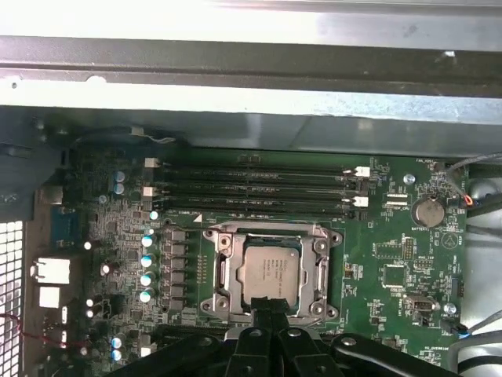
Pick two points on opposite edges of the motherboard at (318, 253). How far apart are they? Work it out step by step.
Actual size ≈ 28.4 cm
Edges: (88, 261), (462, 249)
Size in the image = √((462 − 88)² + (261 − 249)²) = 374 px
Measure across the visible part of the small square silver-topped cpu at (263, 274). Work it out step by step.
Actual size ≈ 4.2 cm
Edges: (239, 274), (297, 276)
Size in the image = √((297 − 239)² + (276 − 274)²) = 58 px
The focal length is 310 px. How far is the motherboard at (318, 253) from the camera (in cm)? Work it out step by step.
Distance = focal length × actual size / size in the image = 310 × 28.4 / 374 = 23.5 cm
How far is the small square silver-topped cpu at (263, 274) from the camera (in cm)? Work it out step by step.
Distance = focal length × actual size / size in the image = 310 × 4.2 / 58 = 22.4 cm
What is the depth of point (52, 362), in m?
0.228
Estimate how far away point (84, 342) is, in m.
0.228
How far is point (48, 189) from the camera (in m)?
0.213
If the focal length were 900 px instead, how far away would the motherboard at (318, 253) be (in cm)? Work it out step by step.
Distance = focal length × actual size / size in the image = 900 × 28.4 / 374 = 68.3 cm
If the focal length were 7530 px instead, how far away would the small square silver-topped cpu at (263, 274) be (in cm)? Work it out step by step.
Distance = focal length × actual size / size in the image = 7530 × 4.2 / 58 = 545.3 cm
